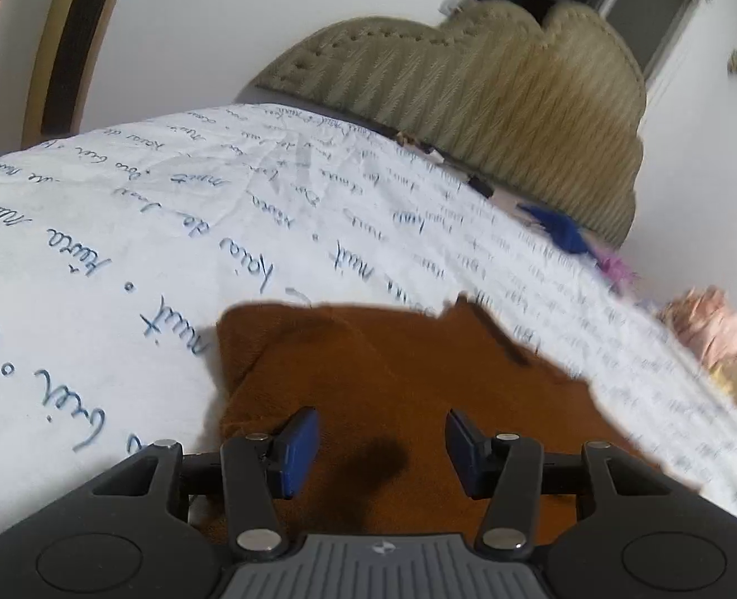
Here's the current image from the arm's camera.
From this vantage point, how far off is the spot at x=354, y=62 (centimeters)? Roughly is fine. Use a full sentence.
The camera sees the spot at x=354, y=62 at a depth of 95 cm.
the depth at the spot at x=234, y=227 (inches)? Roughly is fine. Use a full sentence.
Seen from the camera, the spot at x=234, y=227 lies at a depth of 10 in.
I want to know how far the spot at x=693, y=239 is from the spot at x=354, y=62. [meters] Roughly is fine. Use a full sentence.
The actual distance between the spot at x=693, y=239 and the spot at x=354, y=62 is close to 2.03 m.
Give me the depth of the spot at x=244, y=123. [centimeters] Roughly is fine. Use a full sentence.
Seen from the camera, the spot at x=244, y=123 lies at a depth of 48 cm.
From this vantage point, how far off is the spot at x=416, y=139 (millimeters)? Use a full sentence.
The spot at x=416, y=139 sits 1180 mm from the camera.
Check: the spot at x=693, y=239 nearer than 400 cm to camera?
Yes
